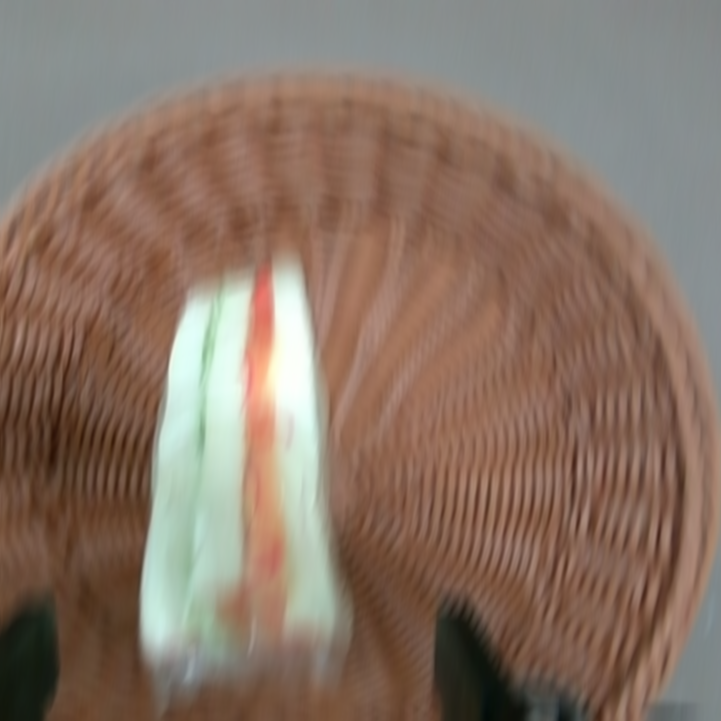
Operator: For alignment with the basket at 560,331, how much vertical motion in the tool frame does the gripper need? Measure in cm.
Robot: 6.6 centimeters up
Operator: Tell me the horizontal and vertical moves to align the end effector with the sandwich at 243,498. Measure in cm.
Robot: 0.3 centimeters left; 2.6 centimeters up
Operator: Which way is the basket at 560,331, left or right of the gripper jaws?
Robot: right
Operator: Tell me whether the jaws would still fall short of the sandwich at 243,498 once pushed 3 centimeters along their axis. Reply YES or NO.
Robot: NO
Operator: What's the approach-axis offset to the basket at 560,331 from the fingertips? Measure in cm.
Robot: 10.7 centimeters
